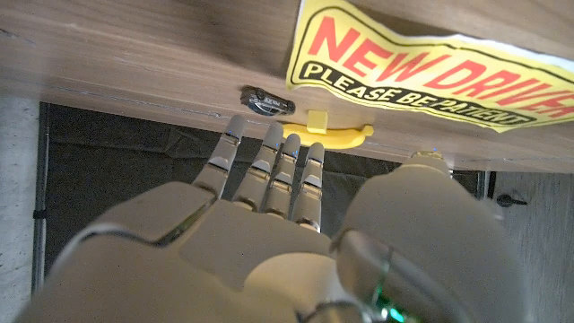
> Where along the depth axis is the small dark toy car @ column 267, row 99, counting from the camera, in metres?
0.243 m
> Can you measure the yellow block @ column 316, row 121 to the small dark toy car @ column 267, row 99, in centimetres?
8.2 cm
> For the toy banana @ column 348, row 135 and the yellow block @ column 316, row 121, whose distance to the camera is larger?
the toy banana
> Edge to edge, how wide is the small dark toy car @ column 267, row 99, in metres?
0.026 m
